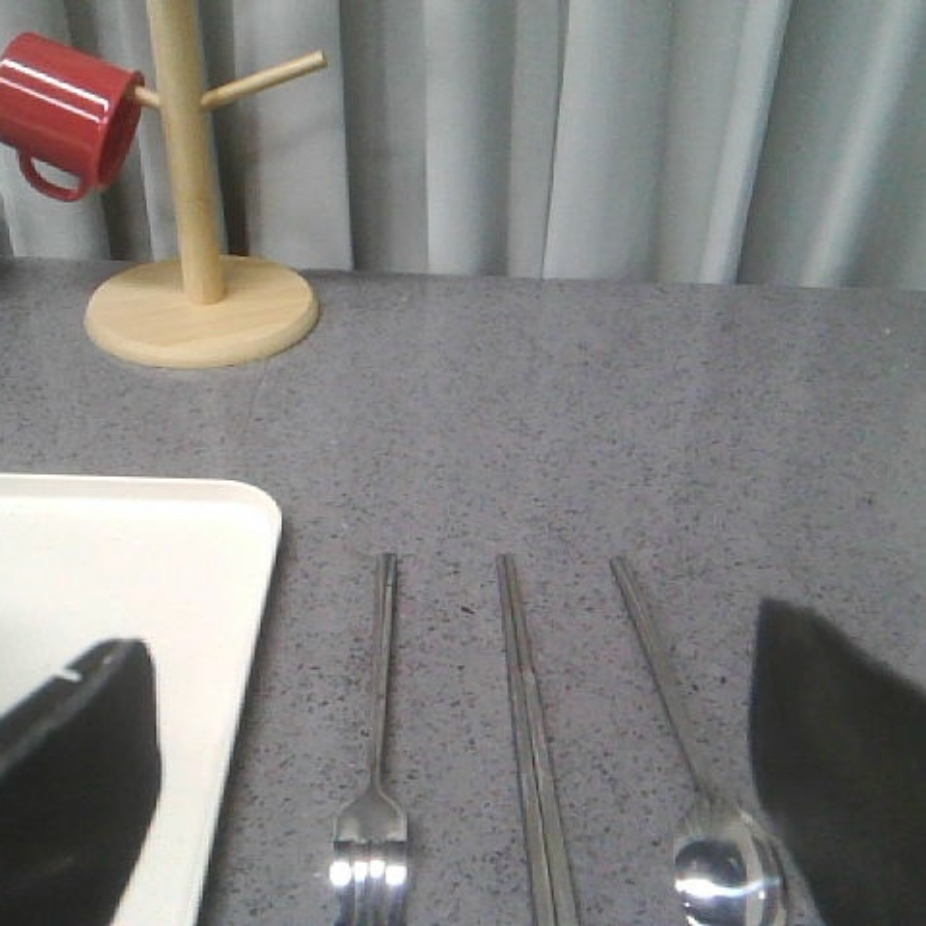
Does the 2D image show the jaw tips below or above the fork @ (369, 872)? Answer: The jaw tips appear above the fork @ (369, 872) in the 2D image.
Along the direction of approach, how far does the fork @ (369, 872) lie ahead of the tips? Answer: Around 0.145 m forward.
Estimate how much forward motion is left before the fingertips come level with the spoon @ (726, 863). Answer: It's 0.156 m.
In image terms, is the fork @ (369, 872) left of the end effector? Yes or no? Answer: yes
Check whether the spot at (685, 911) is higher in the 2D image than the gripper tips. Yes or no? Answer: No.
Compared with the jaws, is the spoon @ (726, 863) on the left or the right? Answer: Right for the spoon @ (726, 863).
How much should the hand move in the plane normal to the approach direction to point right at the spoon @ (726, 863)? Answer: The gripper should go 0.091 m right and 0.176 m down.
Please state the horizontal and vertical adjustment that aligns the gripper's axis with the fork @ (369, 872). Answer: To center the fork @ (369, 872) on the tool axis, the gripper moves 0.028 m left and 0.171 m down.
